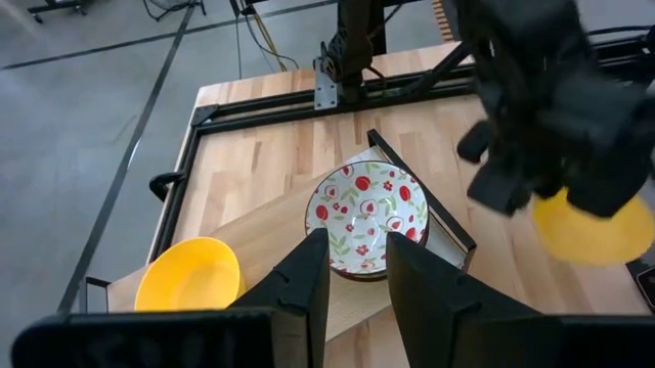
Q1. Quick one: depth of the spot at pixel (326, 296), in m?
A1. 0.098 m

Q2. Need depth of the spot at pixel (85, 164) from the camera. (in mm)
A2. 2105 mm

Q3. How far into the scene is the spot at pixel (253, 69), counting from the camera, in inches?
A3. 94.5 in

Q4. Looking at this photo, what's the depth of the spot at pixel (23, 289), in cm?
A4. 162.8 cm

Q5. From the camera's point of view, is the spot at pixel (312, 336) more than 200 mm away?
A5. No

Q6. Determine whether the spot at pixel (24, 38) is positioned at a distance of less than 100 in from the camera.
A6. No

